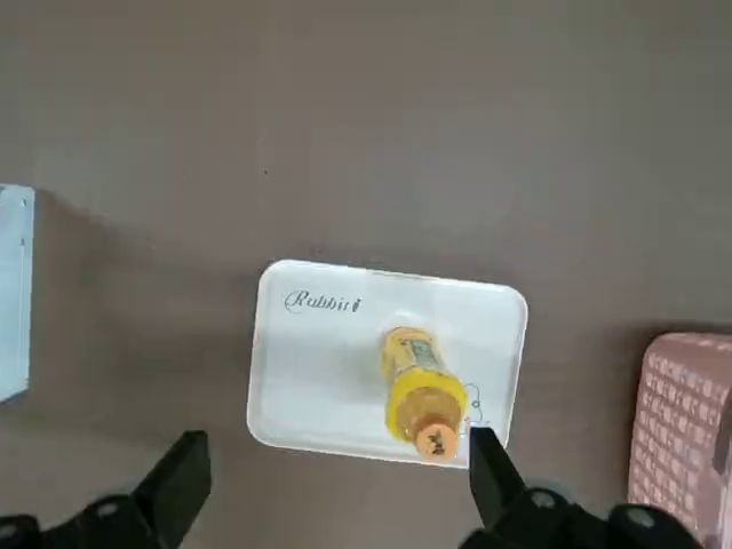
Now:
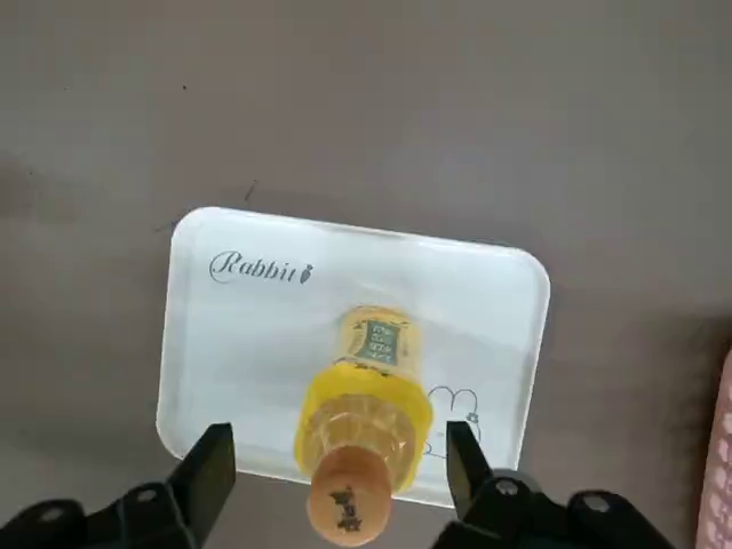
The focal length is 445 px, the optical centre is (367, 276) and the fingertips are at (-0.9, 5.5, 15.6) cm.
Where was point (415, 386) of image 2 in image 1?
[456, 379]
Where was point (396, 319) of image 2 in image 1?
[425, 337]
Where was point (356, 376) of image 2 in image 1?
[424, 376]
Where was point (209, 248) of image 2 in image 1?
[285, 289]
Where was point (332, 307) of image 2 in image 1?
[376, 328]
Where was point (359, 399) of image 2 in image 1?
[428, 389]
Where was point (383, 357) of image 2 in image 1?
[431, 364]
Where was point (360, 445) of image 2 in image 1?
[437, 412]
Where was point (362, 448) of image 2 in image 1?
[438, 413]
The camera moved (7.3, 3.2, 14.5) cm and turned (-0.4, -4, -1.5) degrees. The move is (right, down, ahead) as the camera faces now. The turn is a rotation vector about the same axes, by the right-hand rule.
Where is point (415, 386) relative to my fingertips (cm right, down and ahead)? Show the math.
Same point in image 1: (456, 379)
Lens distortion: small
Without the rotation = (456, 379) rotated by (0.4, 4, 1.5) degrees = (486, 380)
Shift in x = 486 - 415 = 71 px
Pixels from centre = 486 - 367 = 119 px
Depth = (focal length · move right - pixels from centre · move ahead) / shift = (445 · 7.3 - 119 · 14.5) / 71 = (3248.5 - 1725.5) / 71 = 1523 / 71 = 21.5 cm
Right of the camera = (x - centre x) · depth / focal length = (415 - 367) · 21.5 / 445 = 2.3 cm
Down from the camera = (y - centre y) · depth / focal length = (386 - 276) · 21.5 / 445 = 5.3 cm
Offset = (right, down, depth) - fingertips = (2.3, 5.3, 21.5) - (-0.9, 5.5, 15.6) = (3.2, -0.2, 5.9) cm
Between the fingers? no
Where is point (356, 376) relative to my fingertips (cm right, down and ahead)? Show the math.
Same point in image 1: (424, 376)
Lens distortion: small
Without the rotation = (424, 376) rotated by (0.4, 4, 1.5) degrees = (453, 376)
Shift in x = 453 - 356 = 97 px
Pixels from centre = 453 - 367 = 86 px
Depth = (focal length · move right - pixels from centre · move ahead) / shift = (445 · 7.3 - 86 · 14.5) / 97 = (3248.5 - 1247) / 97 = 2001.5 / 97 = 20.6 cm
Right of the camera = (x - centre x) · depth / focal length = (356 - 367) · 20.6 / 445 = -0.5 cm
Down from the camera = (y - centre y) · depth / focal length = (376 - 276) · 20.6 / 445 = 4.6 cm
Offset = (right, down, depth) - fingertips = (-0.5, 4.6, 20.6) - (-0.9, 5.5, 15.6) = (0.4, -0.9, 5.0) cm
Between the fingers? no
